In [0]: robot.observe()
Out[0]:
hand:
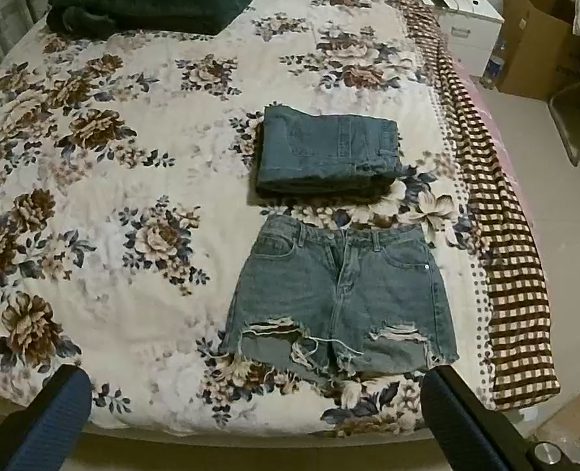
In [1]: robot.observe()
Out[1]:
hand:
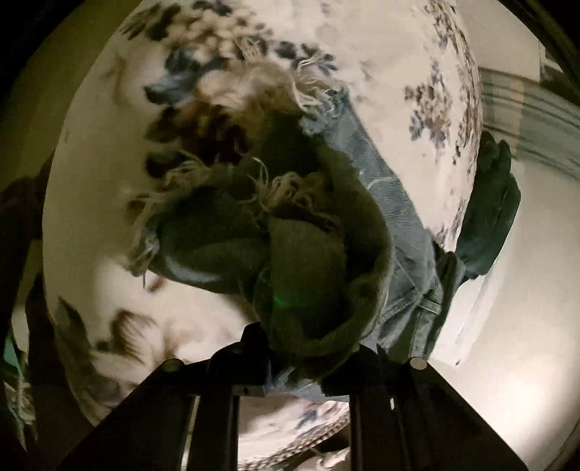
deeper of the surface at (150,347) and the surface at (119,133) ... The surface at (150,347)
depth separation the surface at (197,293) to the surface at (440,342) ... 1177 millimeters
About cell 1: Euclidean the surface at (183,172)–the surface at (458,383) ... 2114 millimeters
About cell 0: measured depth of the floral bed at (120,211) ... 816 millimeters
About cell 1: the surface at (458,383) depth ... 1155 millimeters
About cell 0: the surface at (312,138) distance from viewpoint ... 837 millimeters
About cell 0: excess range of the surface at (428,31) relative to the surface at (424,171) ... 393 millimeters
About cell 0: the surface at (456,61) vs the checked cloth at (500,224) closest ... The checked cloth at (500,224)
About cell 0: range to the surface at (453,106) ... 1047 millimeters
